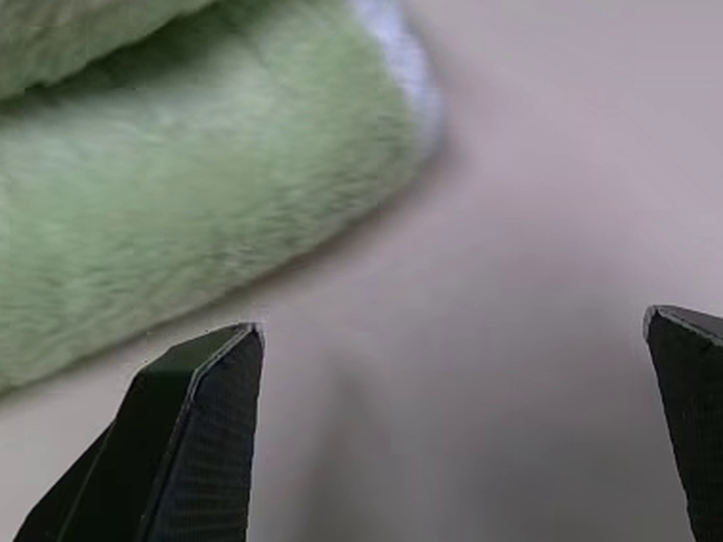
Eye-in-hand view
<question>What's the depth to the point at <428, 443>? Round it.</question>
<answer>around 0.13 m</answer>
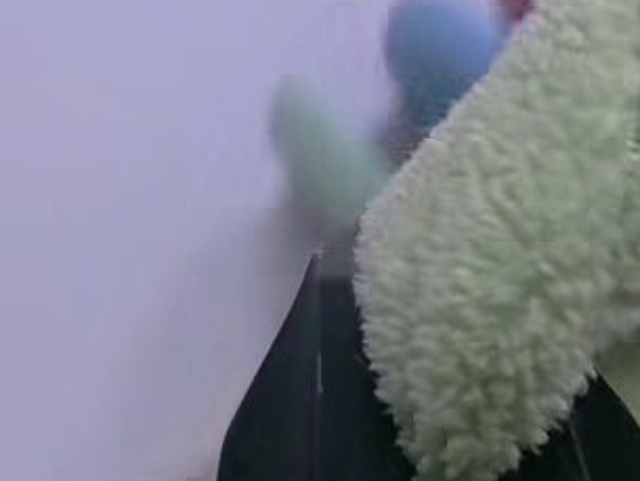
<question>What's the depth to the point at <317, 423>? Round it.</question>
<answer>around 0.06 m</answer>
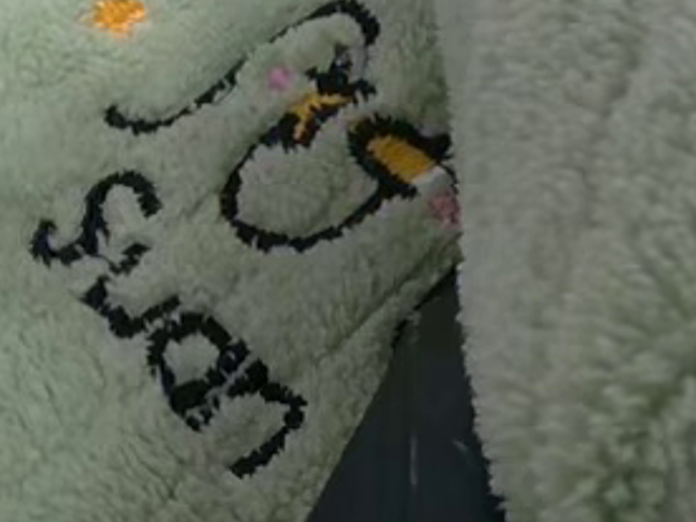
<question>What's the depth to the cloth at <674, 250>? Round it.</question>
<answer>around 0.06 m</answer>
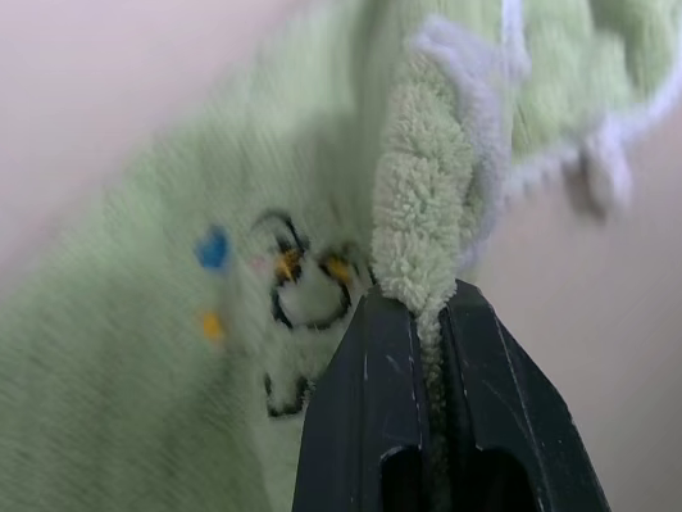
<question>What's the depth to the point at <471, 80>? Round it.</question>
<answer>around 0.09 m</answer>
